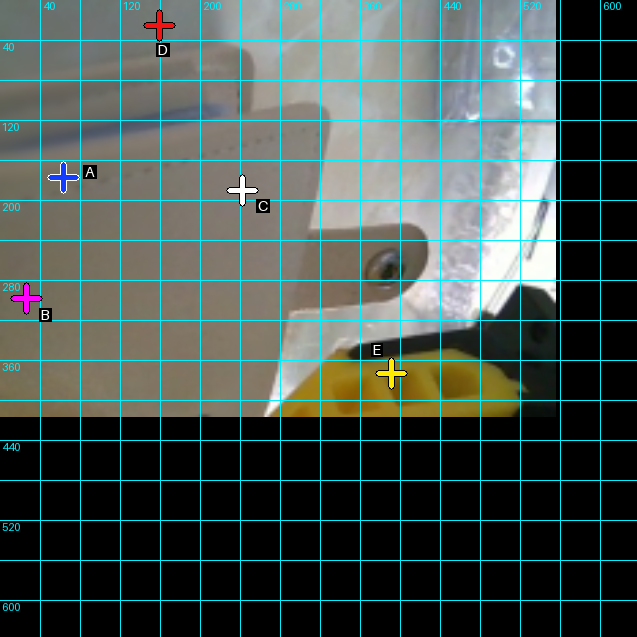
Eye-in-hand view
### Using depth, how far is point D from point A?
3.7 cm

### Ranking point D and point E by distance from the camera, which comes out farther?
point E

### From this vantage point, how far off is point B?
6.1 cm

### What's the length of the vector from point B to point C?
3.2 cm

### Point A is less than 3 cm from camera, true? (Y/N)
N

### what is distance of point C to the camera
8.1 cm

